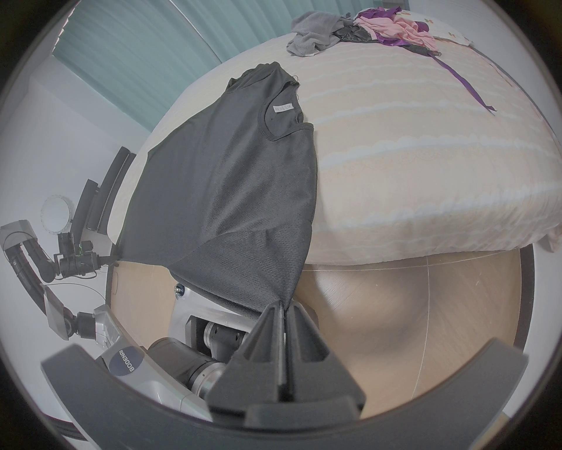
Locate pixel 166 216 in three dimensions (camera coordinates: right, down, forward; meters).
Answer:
(-0.227, -0.017, 0.258)

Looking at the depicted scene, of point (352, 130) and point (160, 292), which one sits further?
point (160, 292)

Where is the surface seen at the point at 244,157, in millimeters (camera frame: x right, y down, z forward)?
(-49, -92, 192)

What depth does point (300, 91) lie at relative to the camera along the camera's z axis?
21.9cm

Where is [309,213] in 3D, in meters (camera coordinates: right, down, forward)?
(0.026, -0.011, 0.135)

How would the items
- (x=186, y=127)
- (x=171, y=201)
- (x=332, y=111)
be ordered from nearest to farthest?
(x=332, y=111) < (x=171, y=201) < (x=186, y=127)

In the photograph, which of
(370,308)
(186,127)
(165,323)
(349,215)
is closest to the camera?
(349,215)

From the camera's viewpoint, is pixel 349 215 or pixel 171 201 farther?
pixel 171 201

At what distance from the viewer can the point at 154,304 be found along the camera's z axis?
826 millimetres

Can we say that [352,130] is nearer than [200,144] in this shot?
Yes

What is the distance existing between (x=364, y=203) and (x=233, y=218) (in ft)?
0.483

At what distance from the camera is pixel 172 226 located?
24.7 centimetres

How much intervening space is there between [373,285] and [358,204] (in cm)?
42.6

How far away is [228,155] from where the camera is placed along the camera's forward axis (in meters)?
0.209

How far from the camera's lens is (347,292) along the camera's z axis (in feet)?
1.479

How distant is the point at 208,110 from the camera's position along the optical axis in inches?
12.75

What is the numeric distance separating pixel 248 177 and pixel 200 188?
9.9 cm

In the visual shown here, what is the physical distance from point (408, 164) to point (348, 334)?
20.27 inches

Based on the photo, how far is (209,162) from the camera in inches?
9.22

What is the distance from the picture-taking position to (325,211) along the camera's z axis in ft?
0.491

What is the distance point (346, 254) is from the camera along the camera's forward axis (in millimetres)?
223

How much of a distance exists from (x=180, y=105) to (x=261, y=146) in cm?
91.9

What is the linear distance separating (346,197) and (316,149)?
0.068 metres
